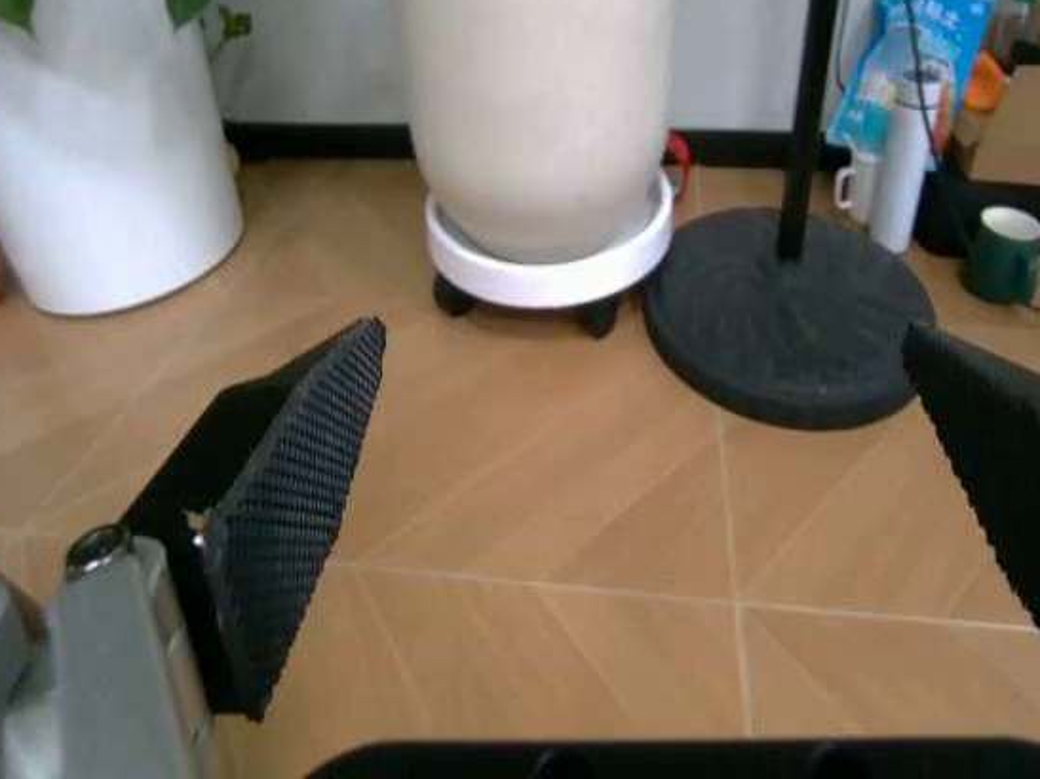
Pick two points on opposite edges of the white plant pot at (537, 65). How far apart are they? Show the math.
True size ≈ 35.8 cm
Endpoints: (405, 65), (670, 65)
Apparent size = 670 − 405 = 265 px
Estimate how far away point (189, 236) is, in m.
1.05
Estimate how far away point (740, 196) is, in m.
1.23
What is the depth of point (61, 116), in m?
0.88
